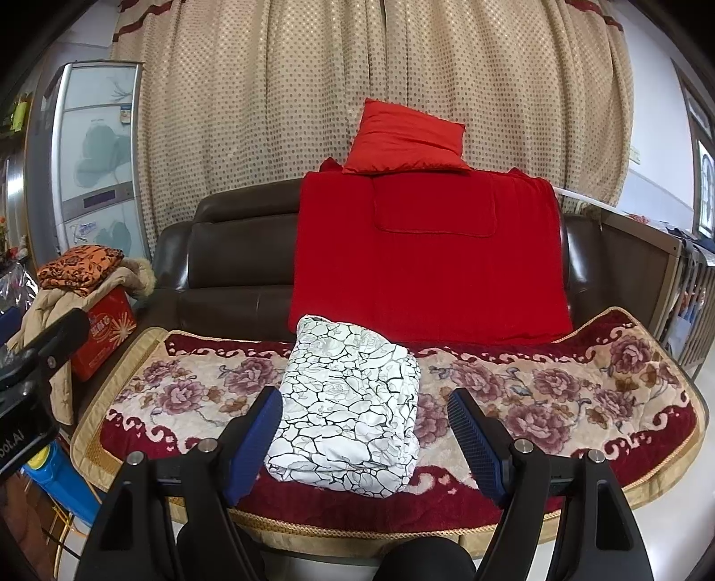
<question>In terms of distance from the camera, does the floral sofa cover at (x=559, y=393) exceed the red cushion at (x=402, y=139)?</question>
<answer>No.</answer>
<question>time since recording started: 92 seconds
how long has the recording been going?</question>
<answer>it's been going for 92 seconds.</answer>
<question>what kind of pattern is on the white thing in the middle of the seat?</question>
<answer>it has black crackle-like lines all over it, a bit like cracked stone.</answer>
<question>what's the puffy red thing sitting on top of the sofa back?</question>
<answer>it's a red cushion.</answer>
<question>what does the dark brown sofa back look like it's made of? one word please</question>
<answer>leather</answer>
